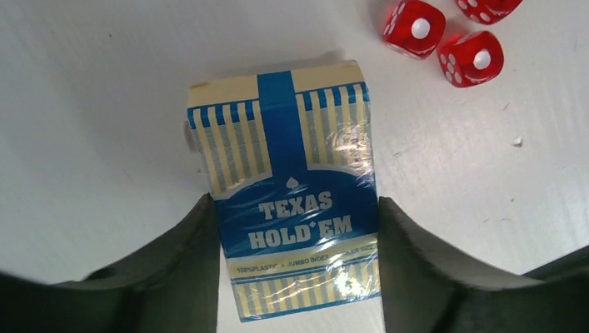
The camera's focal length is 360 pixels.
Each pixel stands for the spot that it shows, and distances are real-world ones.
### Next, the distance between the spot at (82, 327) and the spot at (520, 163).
17.6 cm

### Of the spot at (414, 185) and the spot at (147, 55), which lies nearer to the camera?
the spot at (147, 55)

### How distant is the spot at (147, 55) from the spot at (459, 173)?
14.3 cm

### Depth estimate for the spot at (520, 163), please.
16.2 cm

